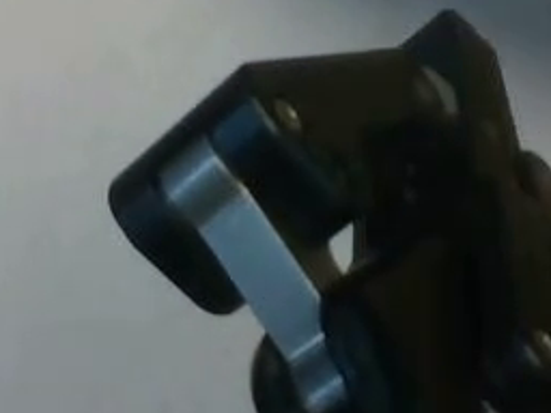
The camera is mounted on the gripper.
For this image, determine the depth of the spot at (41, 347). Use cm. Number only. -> 57.5
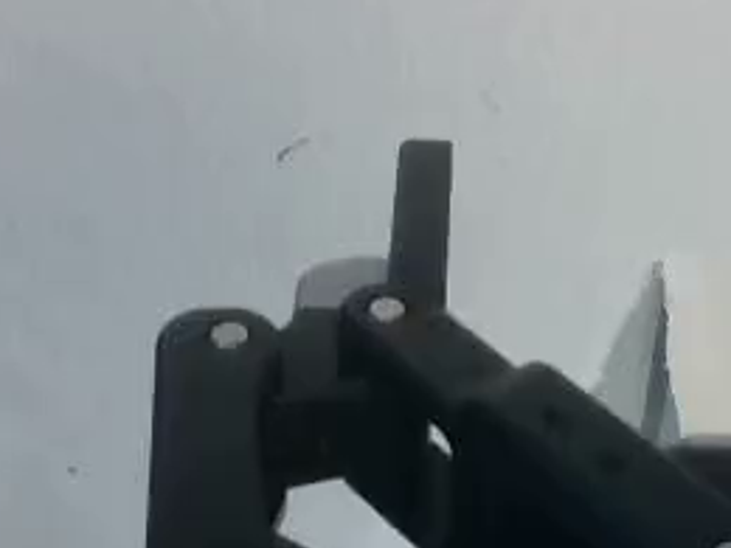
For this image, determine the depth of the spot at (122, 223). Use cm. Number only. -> 69.3
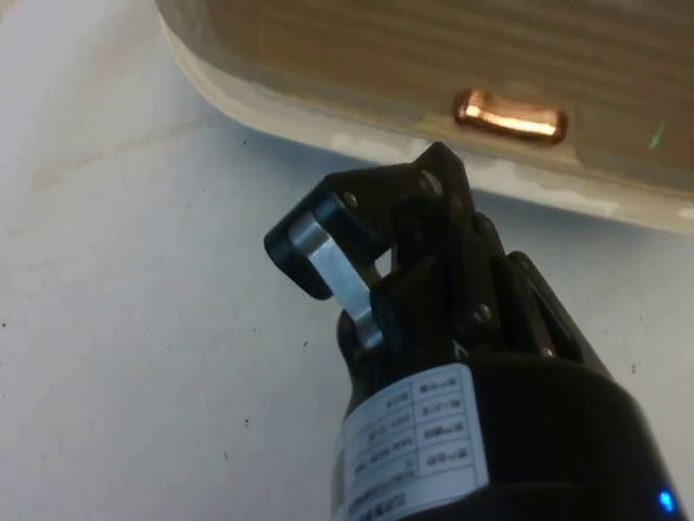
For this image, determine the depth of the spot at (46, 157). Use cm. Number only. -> 49.2
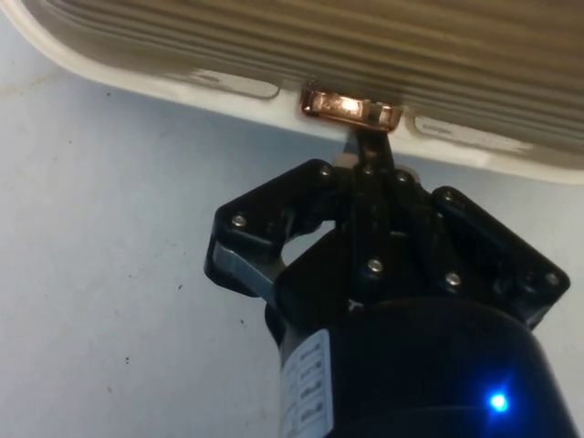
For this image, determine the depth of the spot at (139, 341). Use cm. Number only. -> 45.9
